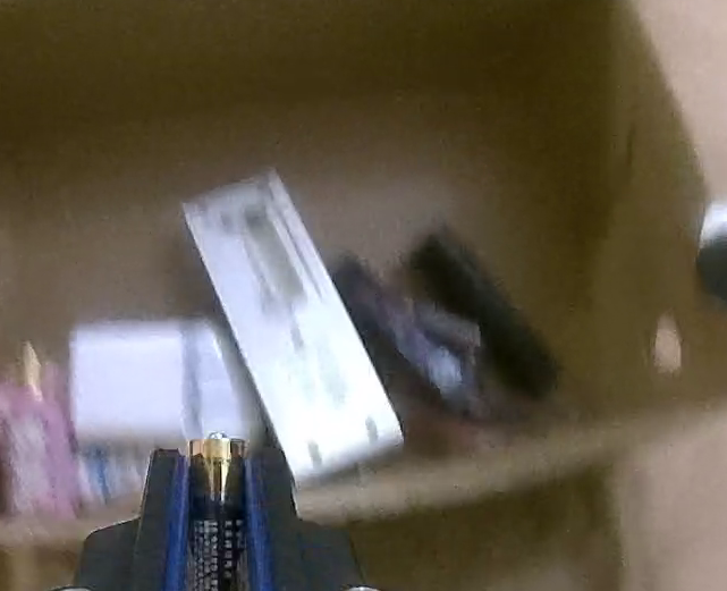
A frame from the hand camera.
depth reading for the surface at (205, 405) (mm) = 264
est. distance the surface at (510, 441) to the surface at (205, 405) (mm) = 133
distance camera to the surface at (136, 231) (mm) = 297
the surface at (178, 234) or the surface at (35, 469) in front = surface at (35, 469)
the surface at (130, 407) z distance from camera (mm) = 236
